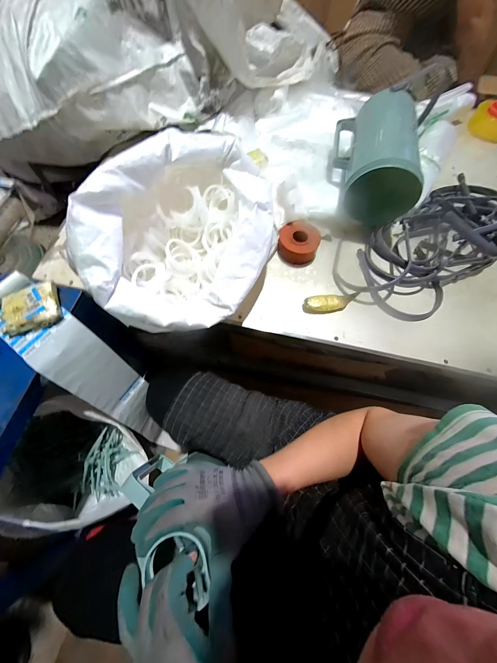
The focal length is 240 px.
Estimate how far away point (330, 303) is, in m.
0.552
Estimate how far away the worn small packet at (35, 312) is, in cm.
47.1
